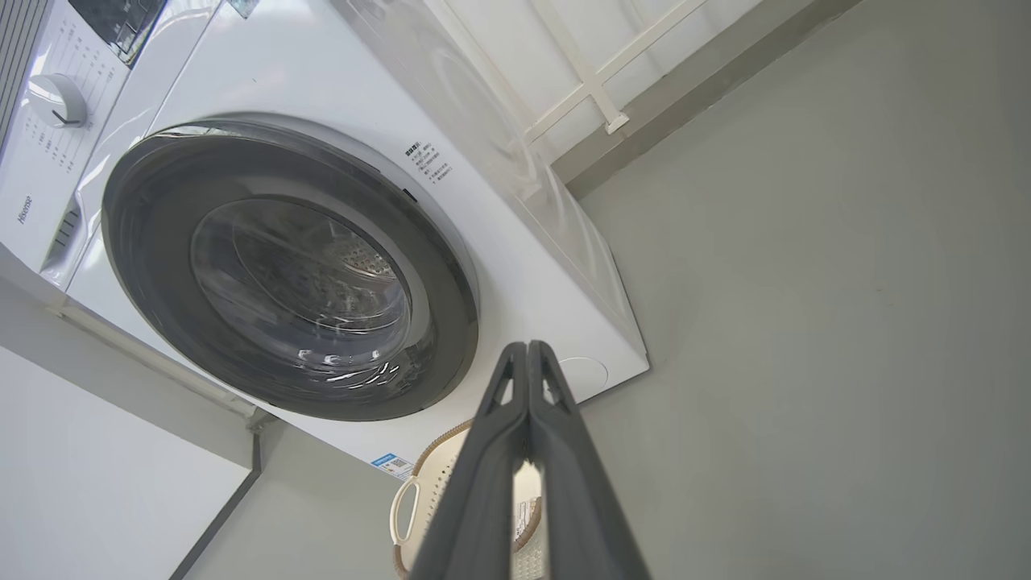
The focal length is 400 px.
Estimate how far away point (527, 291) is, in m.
0.509
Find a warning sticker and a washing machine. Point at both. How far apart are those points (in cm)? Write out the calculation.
Warning sticker: pixel (424, 154), depth: about 40.6 cm
Washing machine: pixel (280, 196), depth: about 40.0 cm
Offset across the image: about 15.1 cm
Depth offset = 40.6 - 40.0 = 0.6 cm
Total distance = sqrt(offset across the image^2 + depth offset^2) = sqrt(15.1^2 + 0.6^2) = 15.1 cm
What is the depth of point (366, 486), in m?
0.978
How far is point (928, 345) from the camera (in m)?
0.392
